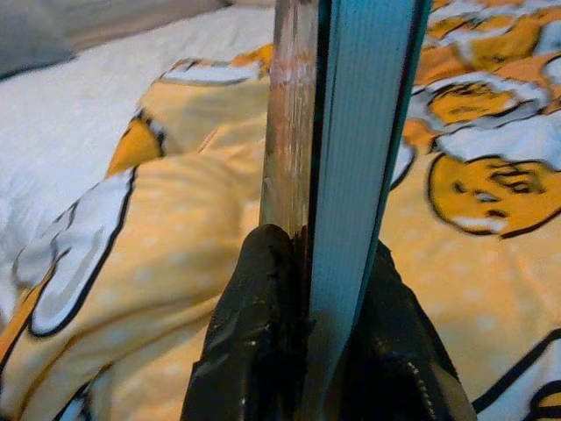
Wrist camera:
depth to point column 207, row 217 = 0.304 m
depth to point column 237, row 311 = 0.063 m
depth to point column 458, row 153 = 0.371 m
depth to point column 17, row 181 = 0.551 m
